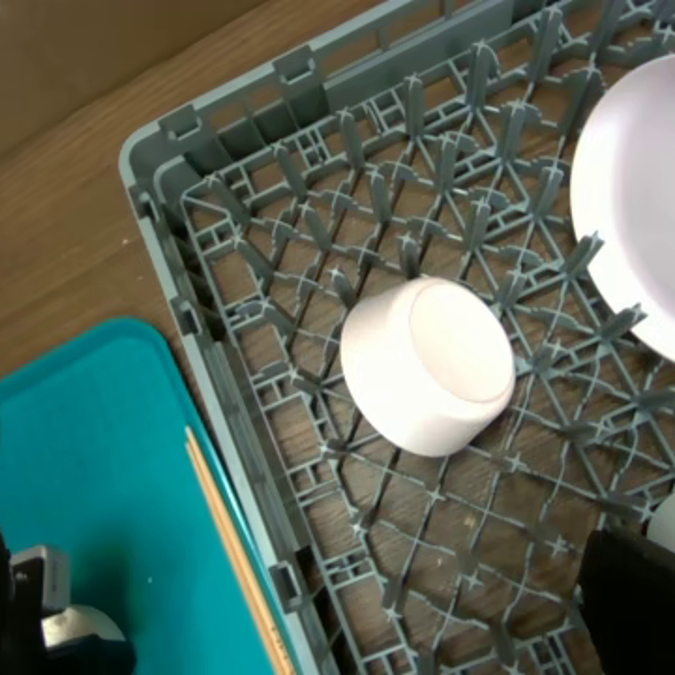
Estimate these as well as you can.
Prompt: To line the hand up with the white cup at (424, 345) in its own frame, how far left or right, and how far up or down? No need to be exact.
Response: right by 7 centimetres, down by 9 centimetres

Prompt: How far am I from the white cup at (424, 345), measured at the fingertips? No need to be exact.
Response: 28 centimetres

